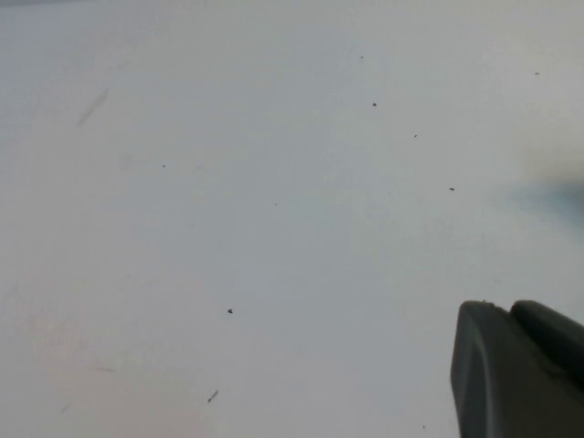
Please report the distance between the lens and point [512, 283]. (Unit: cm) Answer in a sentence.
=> Point [512, 283] is at a depth of 23.6cm.
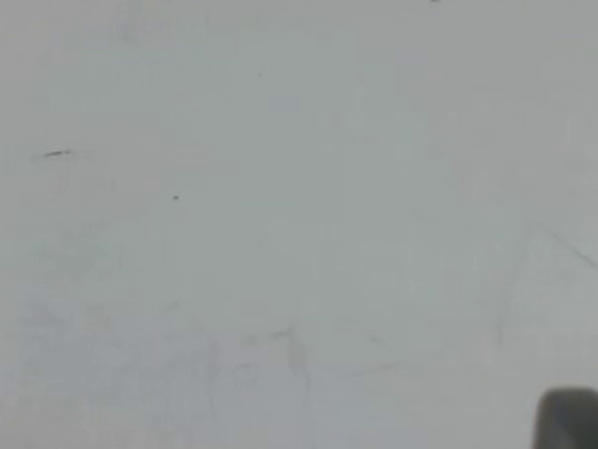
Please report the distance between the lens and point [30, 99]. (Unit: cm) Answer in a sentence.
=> Point [30, 99] is at a depth of 39.1cm.
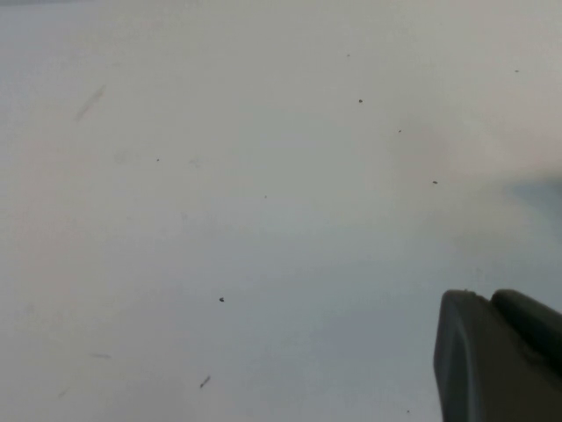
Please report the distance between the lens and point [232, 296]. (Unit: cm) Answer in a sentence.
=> Point [232, 296] is at a depth of 24.7cm.
